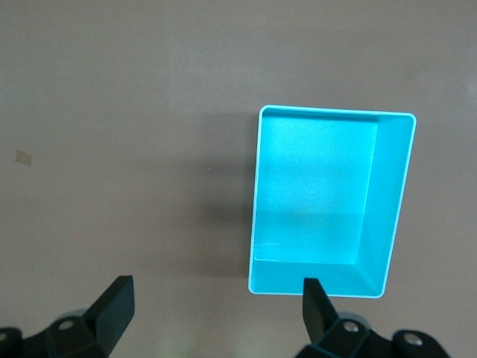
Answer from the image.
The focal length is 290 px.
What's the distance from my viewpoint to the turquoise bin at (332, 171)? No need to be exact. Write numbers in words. Twenty-two inches.
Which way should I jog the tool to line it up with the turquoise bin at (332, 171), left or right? Right.
